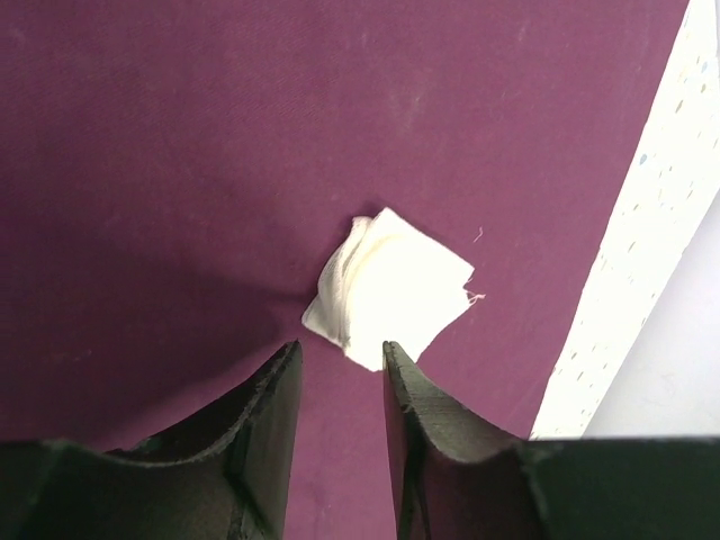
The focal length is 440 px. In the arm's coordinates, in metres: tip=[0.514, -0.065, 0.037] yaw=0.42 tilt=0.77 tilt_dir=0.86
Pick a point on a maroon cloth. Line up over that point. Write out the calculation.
Maroon cloth: at (196, 146)
Going straight down, the gripper lands at: (315, 324)
Gap right in the picture ~ -0.032 m
Gap up in the picture ~ 0.069 m
Picture right, in the arm's axes = (cos(yaw), sin(yaw)) = (cos(0.42), sin(0.42)) = (0.913, 0.408)
Picture up, in the arm's axes = (-sin(yaw), cos(yaw)) = (-0.408, 0.913)
Move = gap right * picture right + gap up * picture up = -0.032 * (0.913, 0.408) + 0.069 * (-0.408, 0.913) = (-0.057, 0.050) m
Target = tip + move = (0.514, -0.065) + (-0.057, 0.050) = (0.457, -0.015) m
Length of the move = sqrt((-0.057)**2 + 0.050**2) = 0.076 m
Lined up before the move (within 0.02 m)? 0.076 >= 0.02, so no
